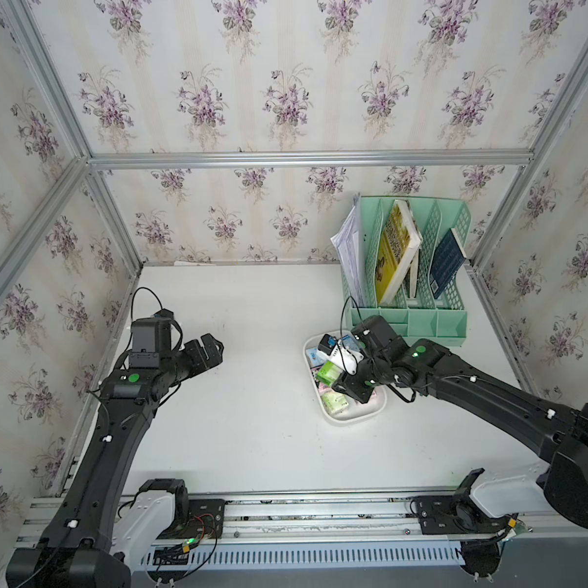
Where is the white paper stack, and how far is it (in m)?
(347, 239), 0.879 m
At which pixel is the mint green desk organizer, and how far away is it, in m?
(417, 306), 1.122 m
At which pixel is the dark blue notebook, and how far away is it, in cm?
(449, 257), 106.1 cm
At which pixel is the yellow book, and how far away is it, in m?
(401, 239), 0.961 m
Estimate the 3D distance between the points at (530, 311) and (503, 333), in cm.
11.2
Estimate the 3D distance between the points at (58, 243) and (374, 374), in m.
0.805
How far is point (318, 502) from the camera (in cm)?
78.2
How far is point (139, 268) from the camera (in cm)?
124.2
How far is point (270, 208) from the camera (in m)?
1.114
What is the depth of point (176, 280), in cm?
124.6
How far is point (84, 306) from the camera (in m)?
0.982
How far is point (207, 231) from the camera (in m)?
1.172
